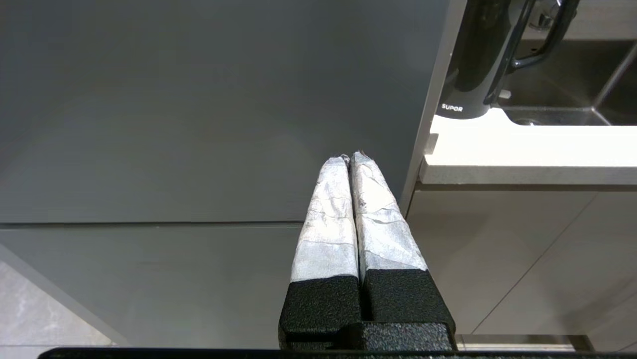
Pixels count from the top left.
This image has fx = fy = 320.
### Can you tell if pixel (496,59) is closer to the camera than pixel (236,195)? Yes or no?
no

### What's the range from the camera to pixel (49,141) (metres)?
0.353

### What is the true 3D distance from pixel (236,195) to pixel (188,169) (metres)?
0.067

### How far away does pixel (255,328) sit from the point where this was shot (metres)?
0.775

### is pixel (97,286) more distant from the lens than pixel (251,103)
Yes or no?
yes

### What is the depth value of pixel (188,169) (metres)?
0.385

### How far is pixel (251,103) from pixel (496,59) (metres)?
0.394

